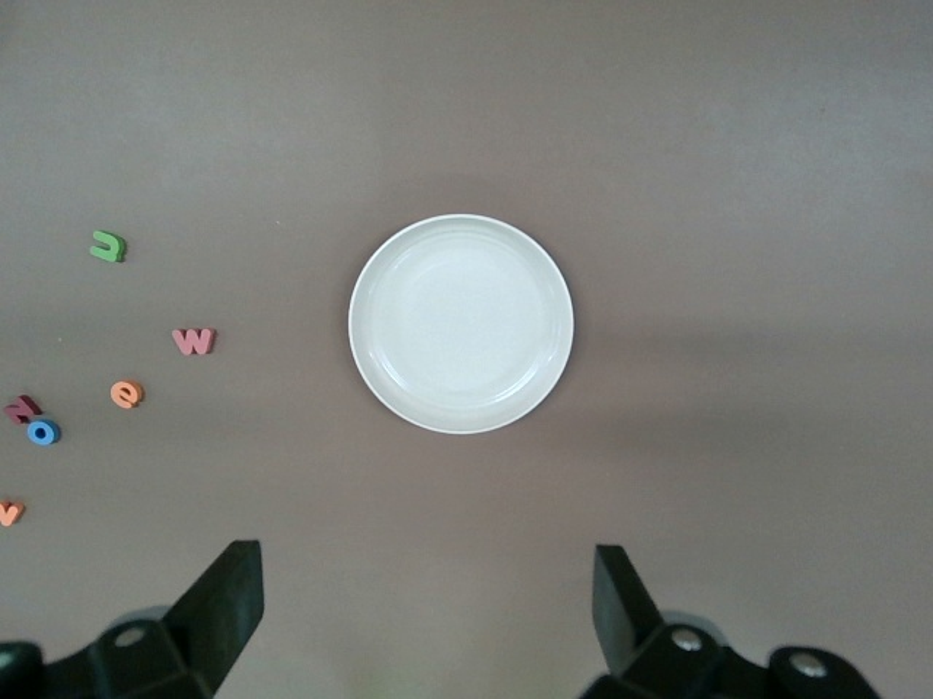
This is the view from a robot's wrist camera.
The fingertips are 37.0 cm off the table.
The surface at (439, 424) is 1.9 cm above the table.
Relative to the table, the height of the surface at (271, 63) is 0.0 cm.
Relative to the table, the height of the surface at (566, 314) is 2.1 cm.
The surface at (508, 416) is 1.8 cm above the table.
